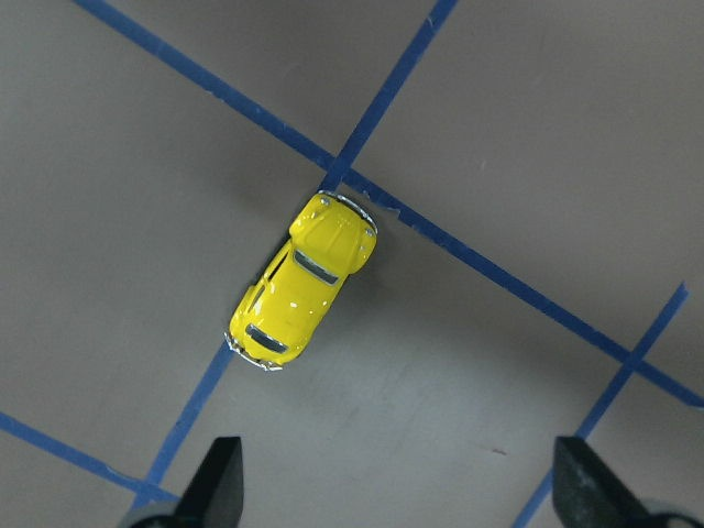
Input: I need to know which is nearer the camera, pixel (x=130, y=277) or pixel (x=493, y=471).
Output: pixel (x=130, y=277)
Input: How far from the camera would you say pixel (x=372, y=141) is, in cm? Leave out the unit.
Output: 30
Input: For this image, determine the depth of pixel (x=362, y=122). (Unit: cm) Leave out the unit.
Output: 30
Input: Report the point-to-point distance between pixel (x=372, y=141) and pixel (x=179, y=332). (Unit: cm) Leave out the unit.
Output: 16
